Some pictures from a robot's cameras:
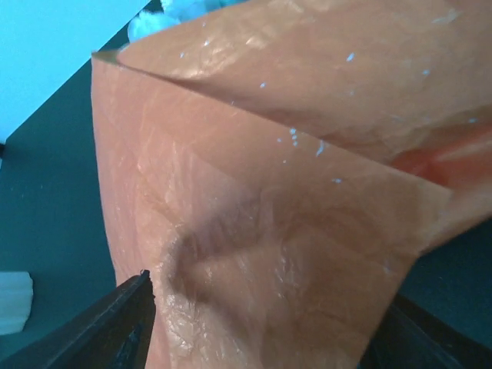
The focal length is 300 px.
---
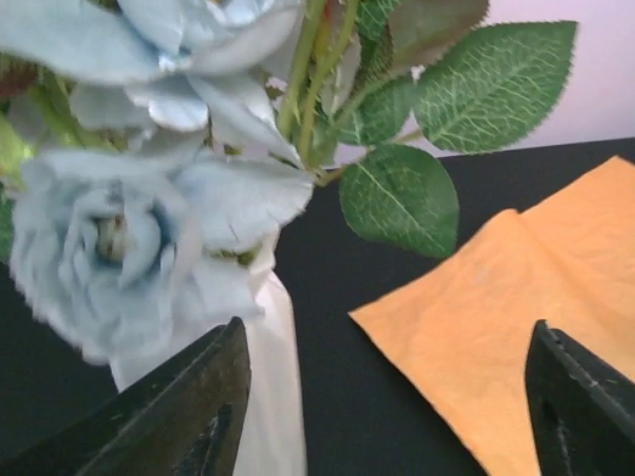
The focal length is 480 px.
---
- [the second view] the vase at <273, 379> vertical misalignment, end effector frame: down: 10.9 centimetres
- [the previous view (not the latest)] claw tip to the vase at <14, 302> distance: 44.3 centimetres
